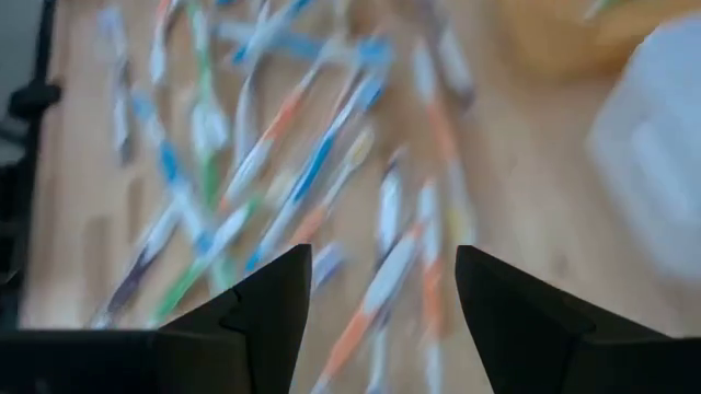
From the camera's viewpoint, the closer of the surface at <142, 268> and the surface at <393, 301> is the surface at <393, 301>.
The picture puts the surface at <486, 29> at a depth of 293 millimetres.
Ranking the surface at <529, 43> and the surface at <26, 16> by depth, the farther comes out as the surface at <26, 16>.
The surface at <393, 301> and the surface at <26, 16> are 508 millimetres apart.
